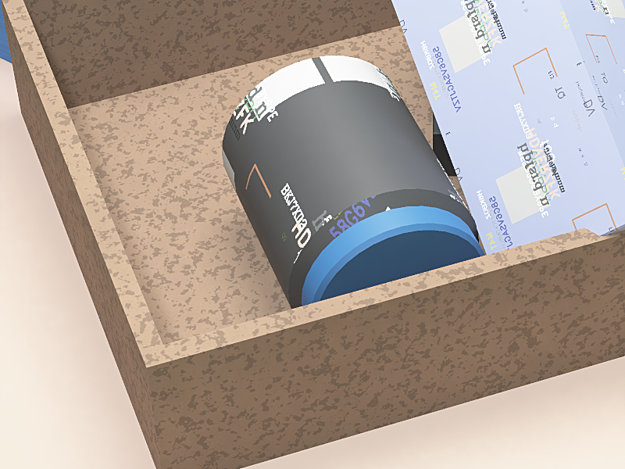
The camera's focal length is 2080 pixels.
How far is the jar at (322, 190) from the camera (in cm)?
90.1
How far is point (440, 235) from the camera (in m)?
0.851
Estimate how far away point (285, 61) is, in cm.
105.6
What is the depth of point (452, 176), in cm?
98.7
